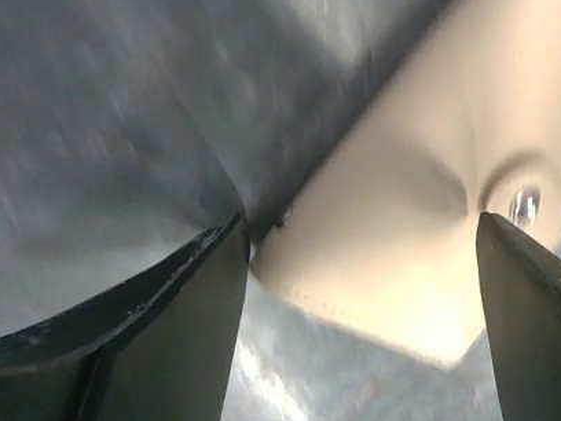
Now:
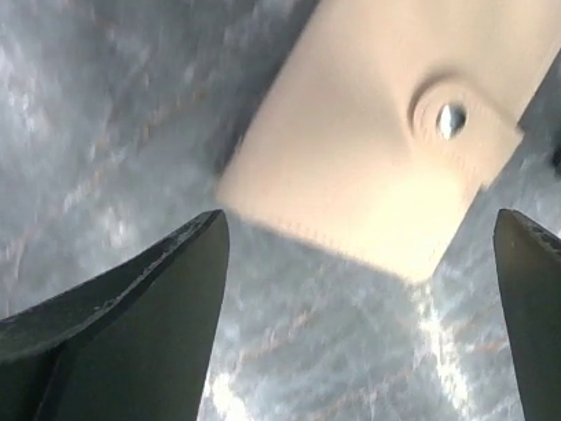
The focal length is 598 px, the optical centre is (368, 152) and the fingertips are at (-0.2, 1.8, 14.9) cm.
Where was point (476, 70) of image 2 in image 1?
[554, 155]
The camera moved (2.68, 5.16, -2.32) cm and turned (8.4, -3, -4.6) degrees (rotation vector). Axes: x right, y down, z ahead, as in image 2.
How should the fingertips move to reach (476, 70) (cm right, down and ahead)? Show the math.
In image 1: (554, 155)
Lens distortion: small
With the camera's turn undone = (554, 155) rotated by (-8.4, 3, 4.6) degrees = (587, 261)
Shift in y = 261 - 70 = 191 px
Pixels from centre = 261 - 152 = 109 px
Depth = (focal length * move down - pixels from centre * move ahead) / shift = (598 * 5.16 - 109 * (-2.32)) / 191 = (3085.68 - (-252.88)) / 191 = 3338.56 / 191 = 17.5 cm
Right of the camera = (x - centre x) * depth / focal length = (476 - 368) * 17.5 / 598 = 3.2 cm
Down from the camera = (y - centre y) * depth / focal length = (70 - 152) * 17.5 / 598 = -2.4 cm
Offset = (right, down, depth) - fingertips = (3.2, -2.4, 17.5) - (-0.2, 1.8, 14.9) = (3.4, -4.2, 2.6) cm
Is that point where the fingertips would close? no
